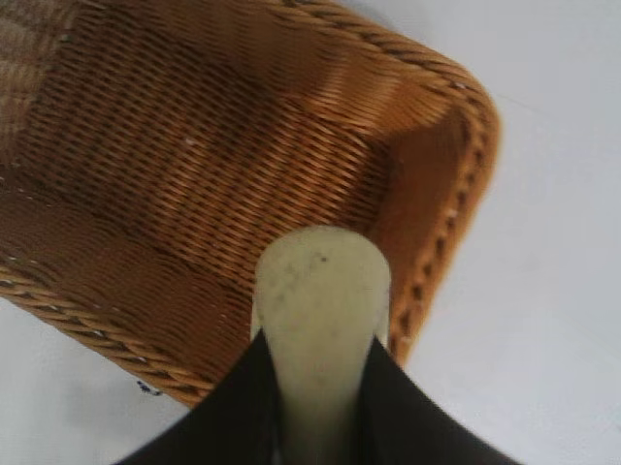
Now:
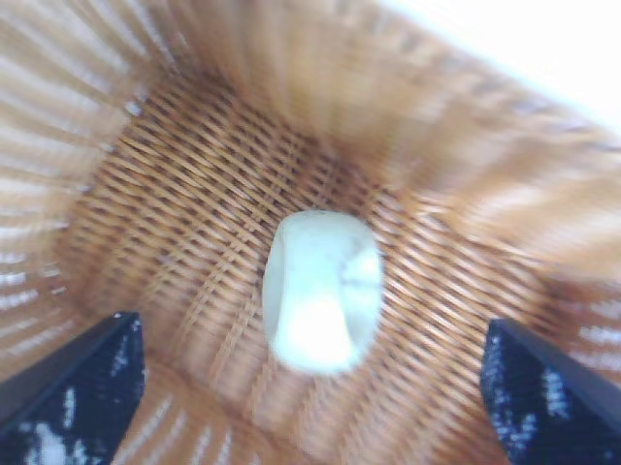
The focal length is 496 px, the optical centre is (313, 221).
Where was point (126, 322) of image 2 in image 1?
on the gripper
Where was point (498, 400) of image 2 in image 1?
on the gripper
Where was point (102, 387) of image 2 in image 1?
on the gripper
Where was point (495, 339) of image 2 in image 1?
on the gripper
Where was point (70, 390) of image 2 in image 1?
on the gripper
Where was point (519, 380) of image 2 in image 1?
on the gripper
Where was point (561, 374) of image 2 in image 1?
on the gripper
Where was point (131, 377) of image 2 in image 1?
on the gripper
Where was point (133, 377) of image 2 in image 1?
on the gripper
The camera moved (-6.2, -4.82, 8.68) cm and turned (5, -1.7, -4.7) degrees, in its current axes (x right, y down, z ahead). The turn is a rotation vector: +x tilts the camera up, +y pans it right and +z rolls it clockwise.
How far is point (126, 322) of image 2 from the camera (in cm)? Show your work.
Match in image 1: it moves with the camera, so can't triangulate
Depth: about 11.0 cm
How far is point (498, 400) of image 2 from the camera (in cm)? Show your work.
Match in image 1: it moves with the camera, so can't triangulate
Depth: about 11.3 cm
